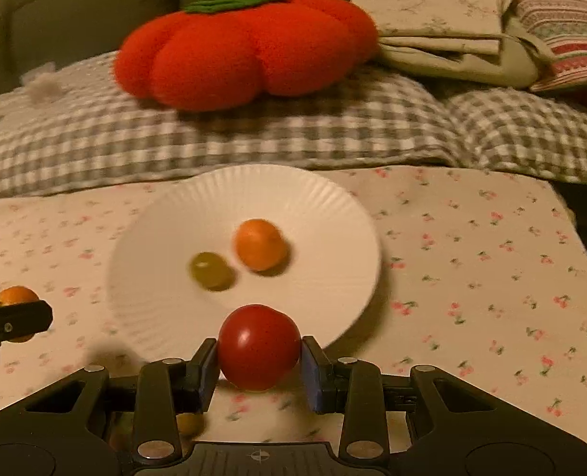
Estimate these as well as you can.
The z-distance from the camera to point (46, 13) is 27.2 inches.
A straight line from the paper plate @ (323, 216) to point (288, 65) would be 6.9 inches long.
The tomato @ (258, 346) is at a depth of 4.7 inches.
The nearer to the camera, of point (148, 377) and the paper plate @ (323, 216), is point (148, 377).
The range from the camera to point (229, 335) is 4.8 inches.
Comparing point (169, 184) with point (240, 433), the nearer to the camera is point (240, 433).
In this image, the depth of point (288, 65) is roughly 13.8 inches.
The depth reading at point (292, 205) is 12.6 inches.
